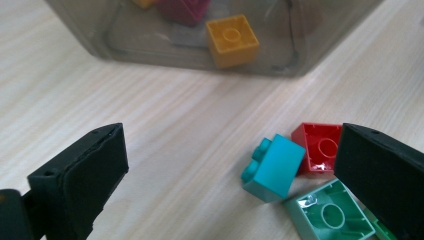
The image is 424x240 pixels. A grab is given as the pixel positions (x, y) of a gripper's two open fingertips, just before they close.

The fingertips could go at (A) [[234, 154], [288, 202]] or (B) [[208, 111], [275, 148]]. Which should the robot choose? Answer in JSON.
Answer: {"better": "A", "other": "finger_hits_object"}

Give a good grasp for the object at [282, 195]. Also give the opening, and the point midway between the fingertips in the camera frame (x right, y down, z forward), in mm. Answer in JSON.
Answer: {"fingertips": [[232, 153], [297, 190]], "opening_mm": 47, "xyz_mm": [34, 33, 141]}

